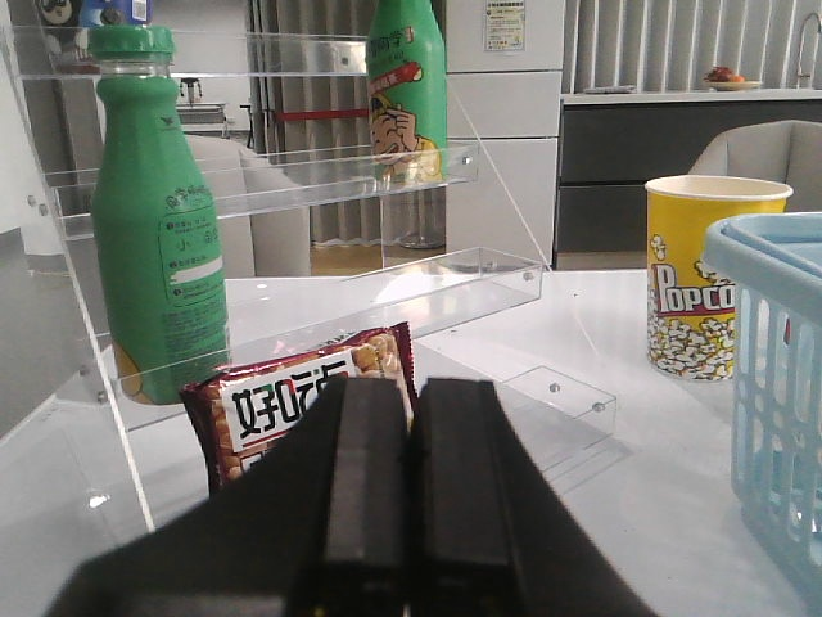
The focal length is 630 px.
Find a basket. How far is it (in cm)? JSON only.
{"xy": [768, 253], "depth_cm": 32.4}
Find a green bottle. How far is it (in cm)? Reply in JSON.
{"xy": [152, 205], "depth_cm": 33.3}
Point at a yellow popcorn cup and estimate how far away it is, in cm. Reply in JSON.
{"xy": [689, 296], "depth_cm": 56.9}
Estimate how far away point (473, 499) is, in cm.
7.9
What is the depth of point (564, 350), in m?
0.672
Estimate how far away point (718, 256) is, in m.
0.358
